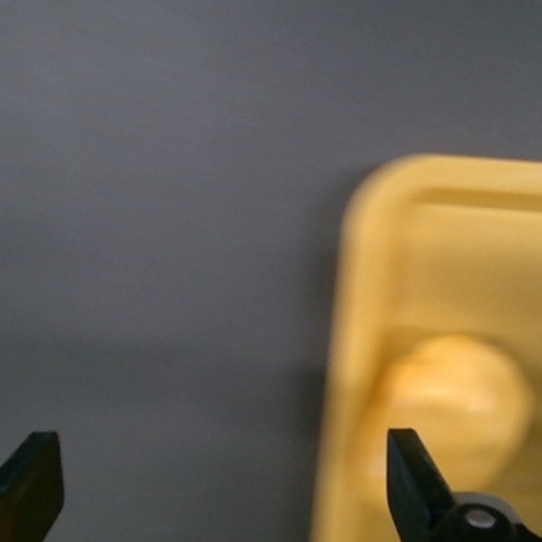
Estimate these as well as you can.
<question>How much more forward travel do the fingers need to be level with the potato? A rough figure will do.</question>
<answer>About 90 millimeters.</answer>
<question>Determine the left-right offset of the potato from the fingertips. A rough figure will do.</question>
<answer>97 millimeters to the right.</answer>
